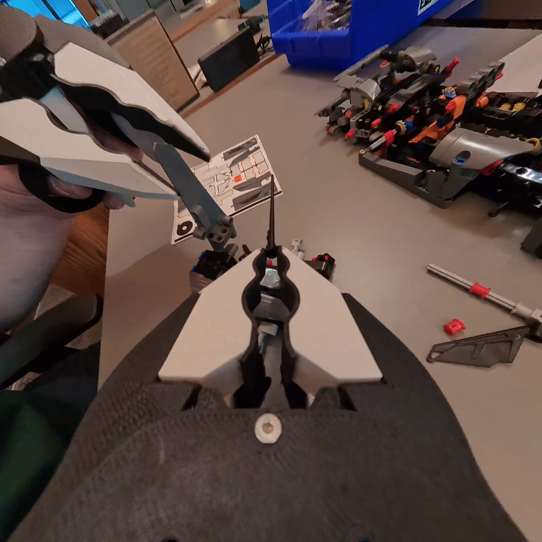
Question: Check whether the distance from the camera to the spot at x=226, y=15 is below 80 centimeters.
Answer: no

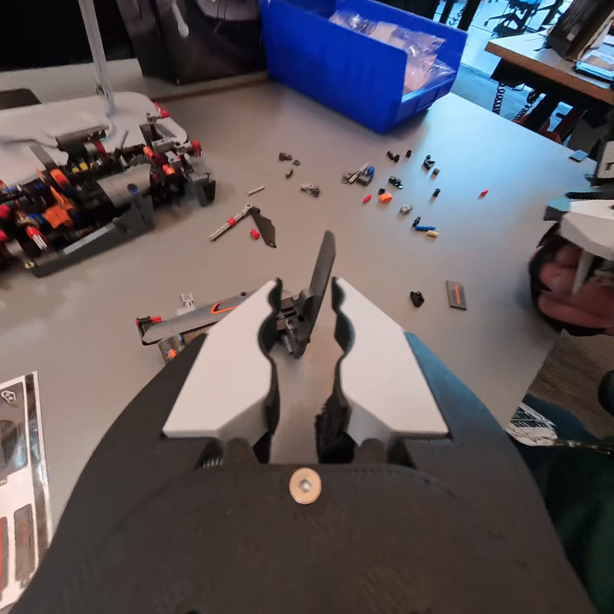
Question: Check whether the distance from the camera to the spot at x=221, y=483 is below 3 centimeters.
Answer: no

